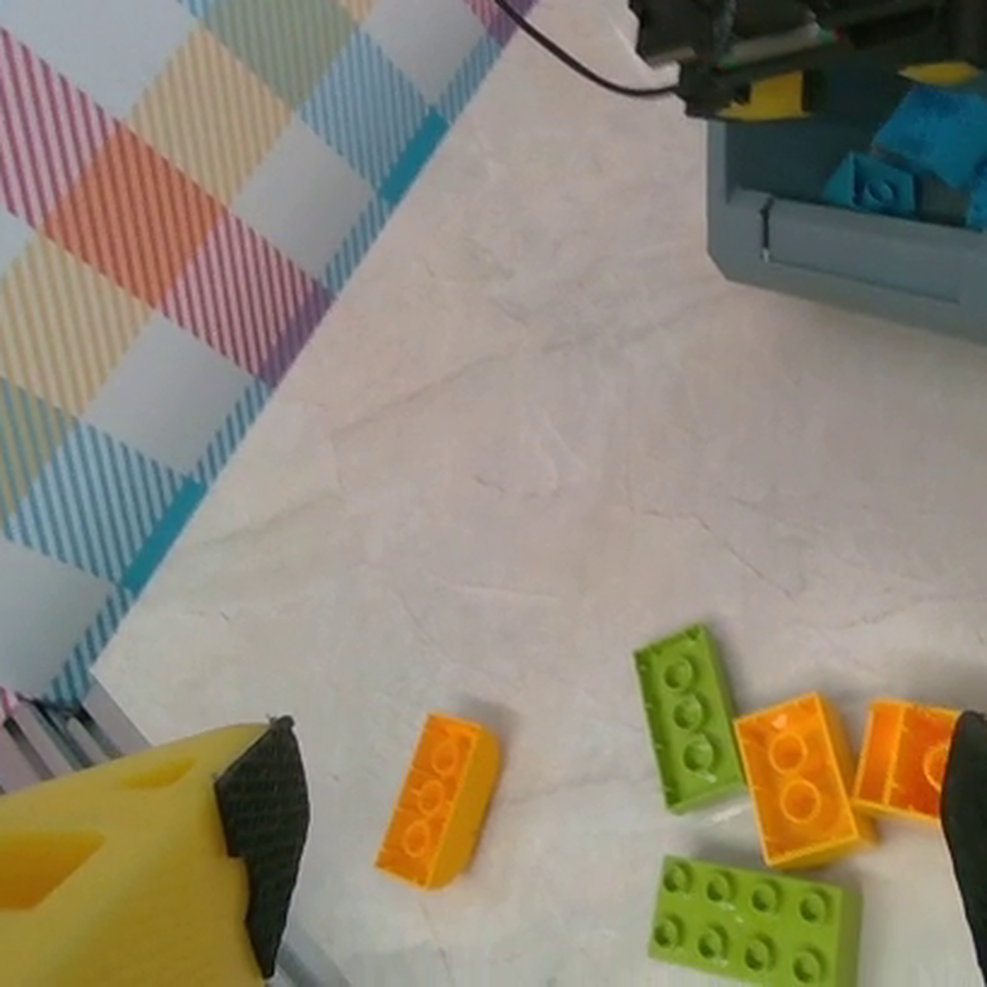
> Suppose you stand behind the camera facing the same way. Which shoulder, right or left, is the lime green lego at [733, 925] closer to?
Right
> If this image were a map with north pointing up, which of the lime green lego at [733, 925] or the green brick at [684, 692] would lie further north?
The green brick
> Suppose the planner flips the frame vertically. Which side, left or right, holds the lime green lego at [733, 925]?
Right
